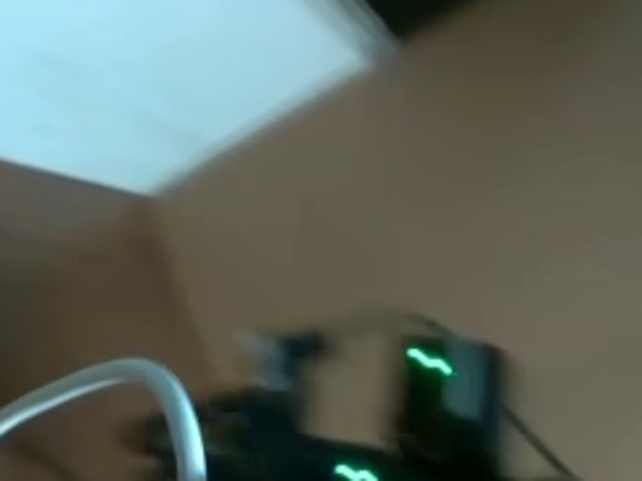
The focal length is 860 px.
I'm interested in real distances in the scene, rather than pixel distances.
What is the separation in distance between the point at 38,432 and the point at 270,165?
0.51m

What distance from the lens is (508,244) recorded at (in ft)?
3.38

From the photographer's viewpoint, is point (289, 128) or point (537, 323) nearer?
point (537, 323)

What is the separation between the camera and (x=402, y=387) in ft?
1.76

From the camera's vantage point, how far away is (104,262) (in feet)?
3.25

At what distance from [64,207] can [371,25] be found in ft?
1.35

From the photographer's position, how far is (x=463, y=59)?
3.464 ft

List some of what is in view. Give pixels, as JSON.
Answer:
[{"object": "white cable", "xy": [33, 405]}]

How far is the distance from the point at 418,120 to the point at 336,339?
0.29m

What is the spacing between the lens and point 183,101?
0.95 m

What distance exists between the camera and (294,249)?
3.651 feet

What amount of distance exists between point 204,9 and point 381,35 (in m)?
0.32

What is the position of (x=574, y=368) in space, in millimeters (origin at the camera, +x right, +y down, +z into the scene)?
(274, 141, 998)

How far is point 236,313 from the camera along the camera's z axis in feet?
3.71

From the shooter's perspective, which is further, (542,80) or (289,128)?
(289,128)

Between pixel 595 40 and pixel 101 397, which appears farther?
pixel 595 40

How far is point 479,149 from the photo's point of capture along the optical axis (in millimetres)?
1045

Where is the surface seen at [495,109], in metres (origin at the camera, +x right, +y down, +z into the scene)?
(0.198, -0.153, 1.041)
